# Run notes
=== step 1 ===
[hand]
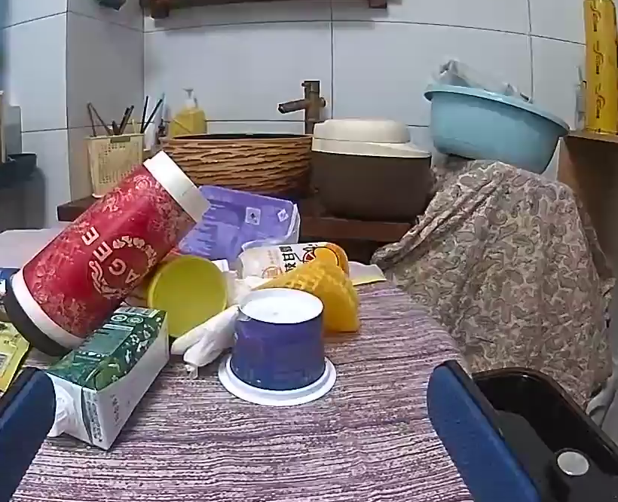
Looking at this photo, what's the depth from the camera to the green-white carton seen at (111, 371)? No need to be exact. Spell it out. Ten inches
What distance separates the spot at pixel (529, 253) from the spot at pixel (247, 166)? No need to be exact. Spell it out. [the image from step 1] Twenty-three inches
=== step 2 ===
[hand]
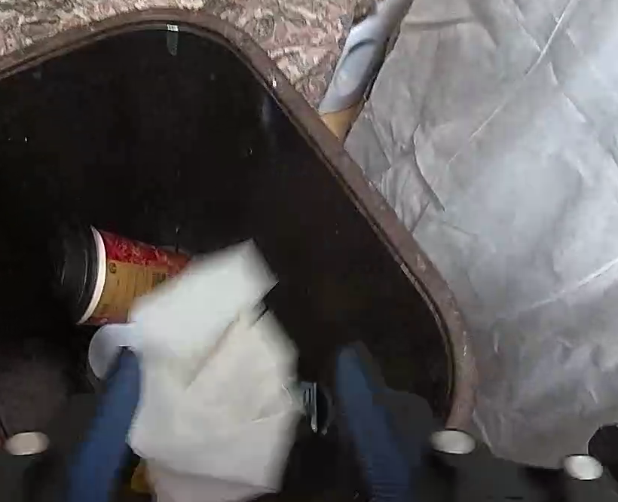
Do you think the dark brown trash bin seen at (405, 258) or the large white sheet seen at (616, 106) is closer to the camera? The dark brown trash bin
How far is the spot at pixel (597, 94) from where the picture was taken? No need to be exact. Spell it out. Ten inches
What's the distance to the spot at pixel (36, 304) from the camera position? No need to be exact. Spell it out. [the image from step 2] Twelve inches
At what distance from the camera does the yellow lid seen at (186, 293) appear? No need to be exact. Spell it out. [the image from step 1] Fourteen inches
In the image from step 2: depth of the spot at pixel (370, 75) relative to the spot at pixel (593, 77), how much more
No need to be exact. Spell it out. Nineteen inches
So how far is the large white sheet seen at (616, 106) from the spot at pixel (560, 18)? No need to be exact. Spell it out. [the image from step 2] Three inches
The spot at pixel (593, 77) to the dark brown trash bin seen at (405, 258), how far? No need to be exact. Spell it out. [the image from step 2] Eight inches
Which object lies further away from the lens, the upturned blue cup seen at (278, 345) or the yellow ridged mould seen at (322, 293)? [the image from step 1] The yellow ridged mould
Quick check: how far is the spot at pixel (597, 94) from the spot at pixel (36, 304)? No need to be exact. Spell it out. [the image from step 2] Seventeen inches
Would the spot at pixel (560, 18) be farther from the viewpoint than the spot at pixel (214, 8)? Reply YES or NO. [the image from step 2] NO
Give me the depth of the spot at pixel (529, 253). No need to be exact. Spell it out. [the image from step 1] Thirty-three inches
